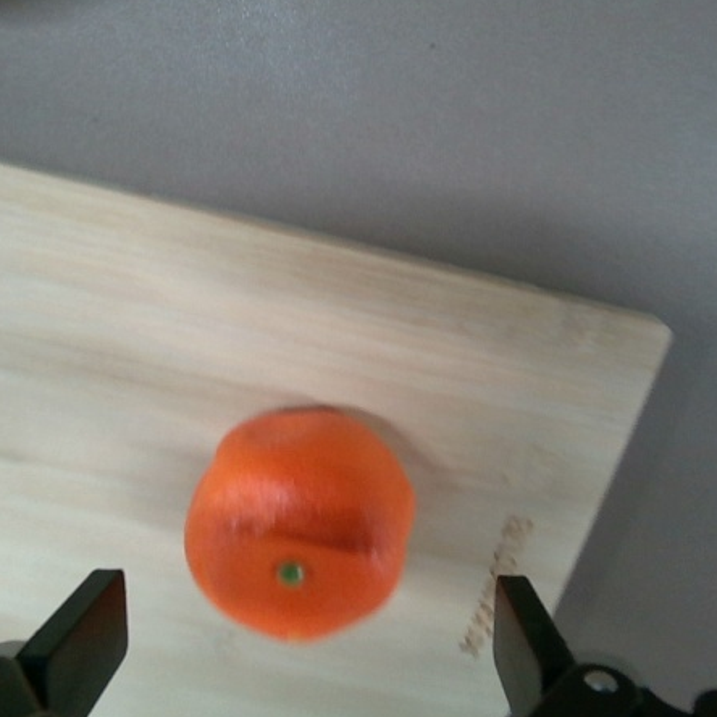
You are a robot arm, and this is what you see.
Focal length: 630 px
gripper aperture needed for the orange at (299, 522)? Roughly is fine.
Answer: 7 centimeters
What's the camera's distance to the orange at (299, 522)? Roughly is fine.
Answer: The camera is 18 centimeters from the orange at (299, 522).
